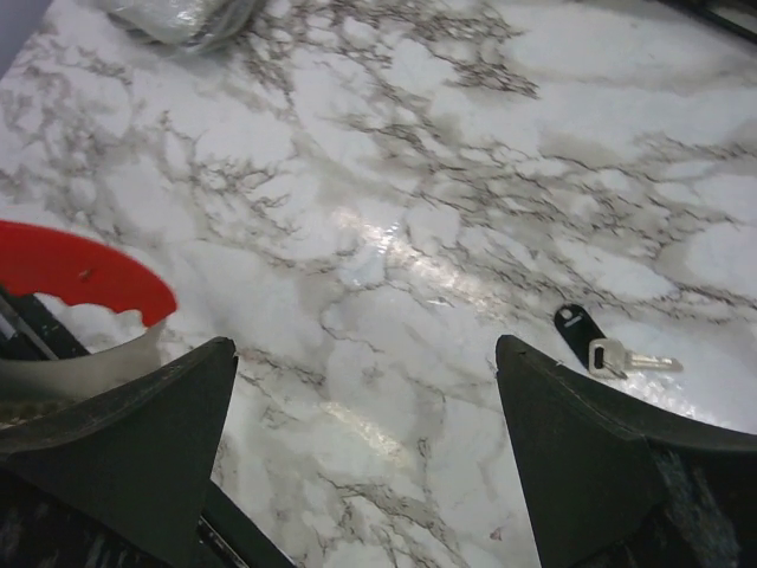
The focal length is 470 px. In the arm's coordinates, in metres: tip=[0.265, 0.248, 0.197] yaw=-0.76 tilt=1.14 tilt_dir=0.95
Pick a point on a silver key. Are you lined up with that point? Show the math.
Silver key: pixel (610, 361)
Going straight down, the gripper lands at: (449, 377)
Gap right in the image ~ 0.101 m
Gap up in the image ~ 0.007 m
Image right, in the arm's axes = (cos(yaw), sin(yaw)) = (cos(-0.76), sin(-0.76)) = (0.725, -0.689)
Image up, in the arm's axes = (-sin(yaw), cos(yaw)) = (0.689, 0.725)
Move = gap right * image right + gap up * image up = 0.101 * (0.725, -0.689) + 0.007 * (0.689, 0.725) = (0.078, -0.065) m
Goal = tip + move = (0.265, 0.248) + (0.078, -0.065) = (0.343, 0.183) m
Distance to move = sqrt(0.078**2 + (-0.065)**2) = 0.102 m
Lined up (within 0.02 m)? 0.102 >= 0.02, so no
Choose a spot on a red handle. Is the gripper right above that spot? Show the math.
Red handle: pixel (69, 266)
Going straight down, the gripper lands at: (449, 377)
Gap right in the image ~ -0.119 m
Gap up in the image ~ 0.036 m
Image right, in the arm's axes = (cos(yaw), sin(yaw)) = (cos(-0.76), sin(-0.76)) = (0.725, -0.689)
Image up, in the arm's axes = (-sin(yaw), cos(yaw)) = (0.689, 0.725)
Move = gap right * image right + gap up * image up = -0.119 * (0.725, -0.689) + 0.036 * (0.689, 0.725) = (-0.061, 0.108) m
Goal = tip + move = (0.265, 0.248) + (-0.061, 0.108) = (0.204, 0.356) m
Distance to move = sqrt((-0.061)**2 + 0.108**2) = 0.124 m
Lined up (within 0.02 m)? 0.124 >= 0.02, so no
